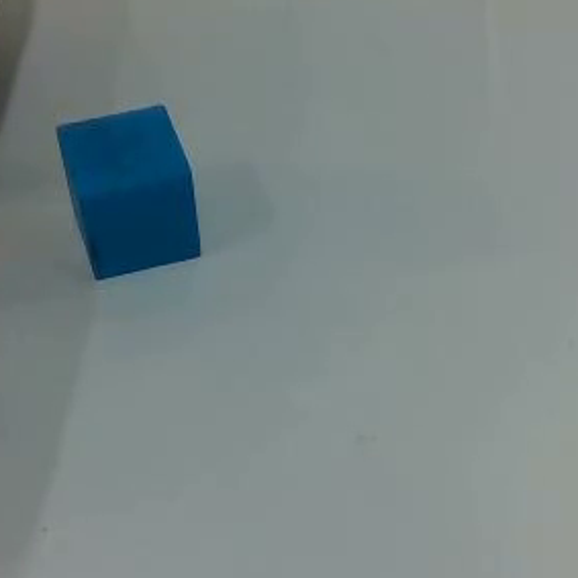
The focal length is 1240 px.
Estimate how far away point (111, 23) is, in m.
0.672
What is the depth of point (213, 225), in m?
0.568
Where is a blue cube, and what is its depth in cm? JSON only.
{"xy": [123, 160], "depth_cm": 52.3}
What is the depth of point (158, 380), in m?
0.508
